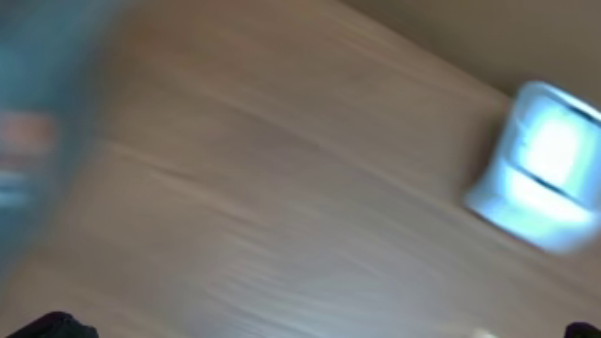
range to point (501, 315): 540 millimetres
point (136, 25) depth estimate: 558 millimetres
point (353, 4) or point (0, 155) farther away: Point (353, 4)
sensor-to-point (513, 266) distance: 561 millimetres
